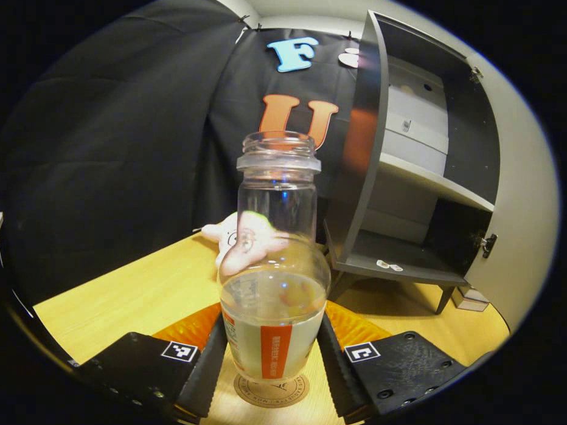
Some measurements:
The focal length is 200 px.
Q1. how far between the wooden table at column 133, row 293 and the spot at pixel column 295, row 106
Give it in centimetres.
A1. 88.1 cm.

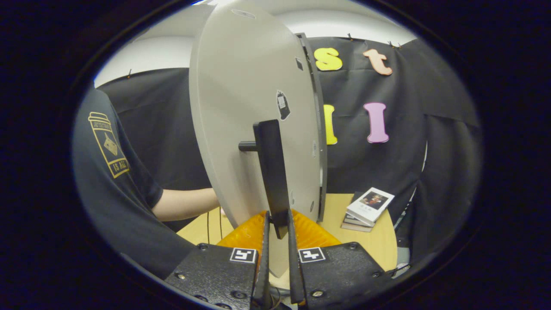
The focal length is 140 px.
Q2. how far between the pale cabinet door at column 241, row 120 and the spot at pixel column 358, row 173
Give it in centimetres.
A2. 90.7 cm.

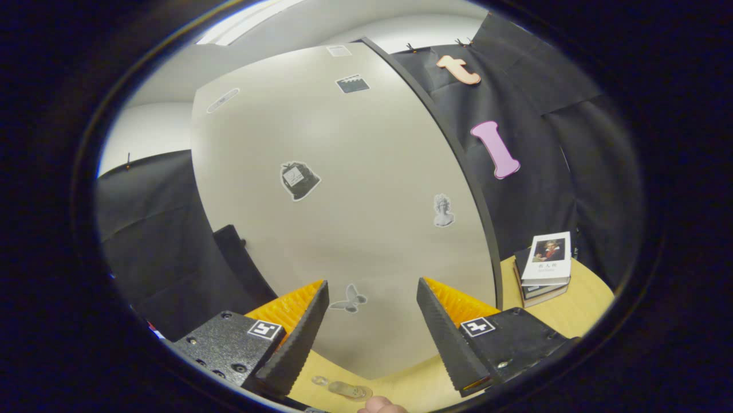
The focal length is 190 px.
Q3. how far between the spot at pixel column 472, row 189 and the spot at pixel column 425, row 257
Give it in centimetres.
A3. 15.2 cm.

